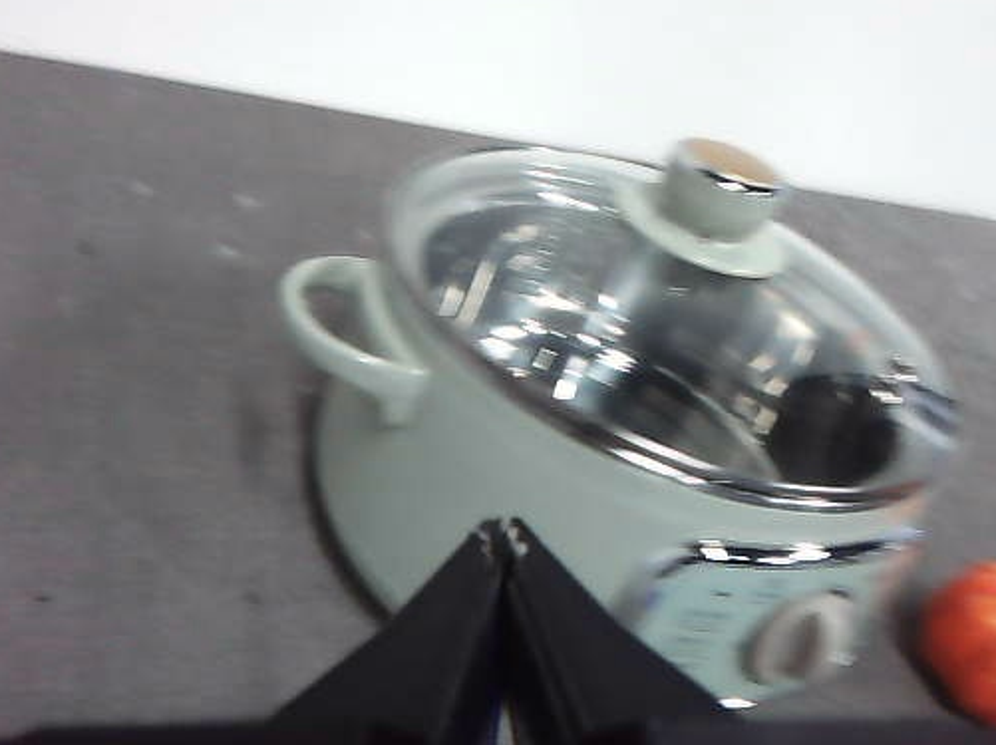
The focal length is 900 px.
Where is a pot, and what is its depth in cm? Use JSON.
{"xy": [599, 354], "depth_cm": 47.7}
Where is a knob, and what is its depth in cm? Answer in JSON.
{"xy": [802, 638], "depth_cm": 29.5}
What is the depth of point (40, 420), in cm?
39.5
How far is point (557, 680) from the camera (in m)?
0.09
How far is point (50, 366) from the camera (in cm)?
42.5
